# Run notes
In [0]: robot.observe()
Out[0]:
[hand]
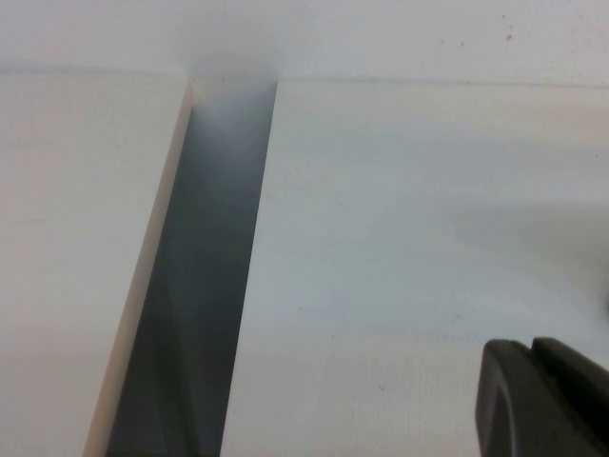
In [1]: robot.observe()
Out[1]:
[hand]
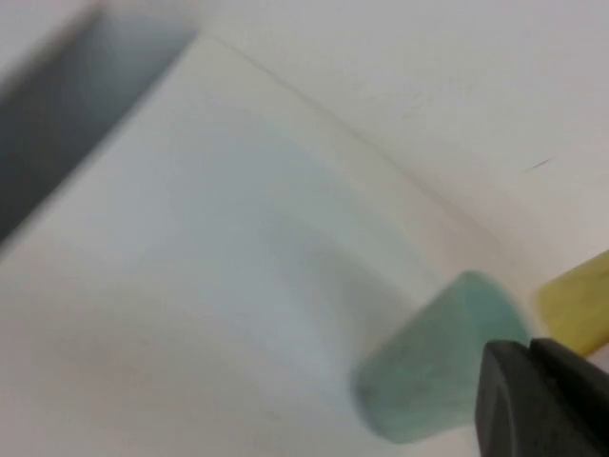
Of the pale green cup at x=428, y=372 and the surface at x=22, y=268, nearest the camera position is the surface at x=22, y=268.
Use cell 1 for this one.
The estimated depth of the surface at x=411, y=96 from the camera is 23.0 inches.
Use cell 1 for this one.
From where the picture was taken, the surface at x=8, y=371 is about 8.9 inches away.
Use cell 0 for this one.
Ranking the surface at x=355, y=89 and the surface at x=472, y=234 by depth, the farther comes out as the surface at x=355, y=89.
